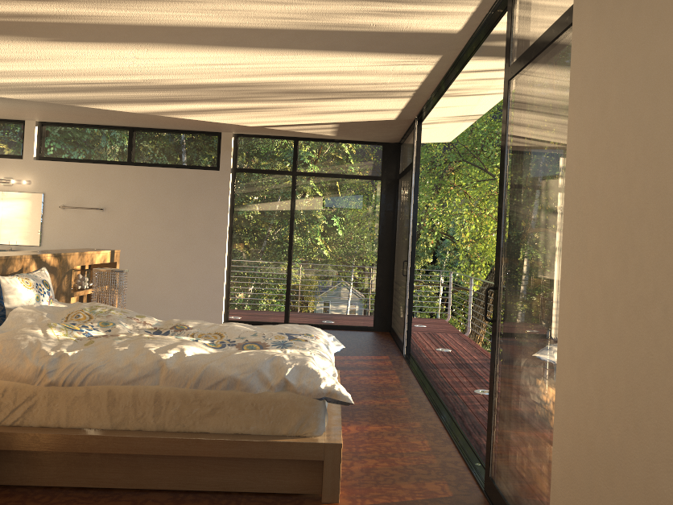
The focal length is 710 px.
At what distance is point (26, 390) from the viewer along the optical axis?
3.33 m

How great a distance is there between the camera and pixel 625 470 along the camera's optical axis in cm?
176

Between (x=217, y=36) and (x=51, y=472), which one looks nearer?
(x=51, y=472)

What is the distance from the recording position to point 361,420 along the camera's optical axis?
15.5 feet

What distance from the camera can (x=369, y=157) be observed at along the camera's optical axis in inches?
367

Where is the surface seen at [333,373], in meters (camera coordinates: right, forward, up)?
(-0.01, 3.72, -0.63)

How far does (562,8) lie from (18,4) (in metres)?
2.29

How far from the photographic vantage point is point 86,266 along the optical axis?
6.70 m

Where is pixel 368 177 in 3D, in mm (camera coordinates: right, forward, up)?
(420, 9314, 984)

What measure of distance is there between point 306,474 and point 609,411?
5.89ft

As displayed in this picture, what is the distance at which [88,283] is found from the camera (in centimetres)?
622

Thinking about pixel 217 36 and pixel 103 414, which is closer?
pixel 103 414

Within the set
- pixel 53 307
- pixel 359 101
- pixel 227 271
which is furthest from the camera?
pixel 227 271

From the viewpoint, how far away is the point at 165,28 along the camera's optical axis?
12.0 ft

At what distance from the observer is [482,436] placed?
14.5 feet

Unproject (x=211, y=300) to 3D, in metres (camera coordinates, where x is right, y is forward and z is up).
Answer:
(-1.59, 9.24, -0.61)

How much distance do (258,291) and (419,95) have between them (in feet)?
13.5

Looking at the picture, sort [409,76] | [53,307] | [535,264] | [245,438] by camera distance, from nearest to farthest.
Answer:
[535,264], [245,438], [53,307], [409,76]

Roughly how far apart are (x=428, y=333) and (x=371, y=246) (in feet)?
4.49

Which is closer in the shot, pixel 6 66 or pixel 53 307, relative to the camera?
pixel 6 66

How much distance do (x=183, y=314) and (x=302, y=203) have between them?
6.79 ft

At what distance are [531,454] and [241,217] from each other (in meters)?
7.03

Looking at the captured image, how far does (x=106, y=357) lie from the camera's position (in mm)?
3441
